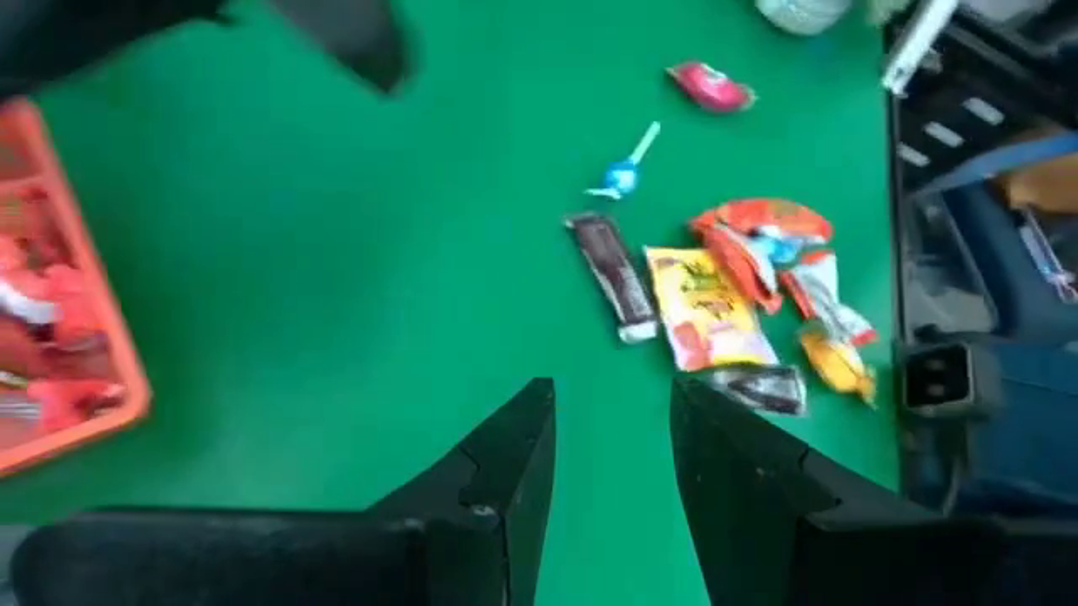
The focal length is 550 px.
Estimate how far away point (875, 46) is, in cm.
52.9
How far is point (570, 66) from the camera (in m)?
0.38
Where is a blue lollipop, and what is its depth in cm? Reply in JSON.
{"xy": [619, 179], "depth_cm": 33.6}
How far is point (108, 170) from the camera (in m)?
0.25
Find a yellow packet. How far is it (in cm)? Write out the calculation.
Location: (716, 337)
Endpoints: (689, 249), (727, 363)
Apparent size = √((727 − 689)² + (363 − 249)²) = 120 px
Real size ≈ 7.6 cm
Distance = focal length × real size / apparent size = 550 × 7.6 / 120 = 34.8 cm
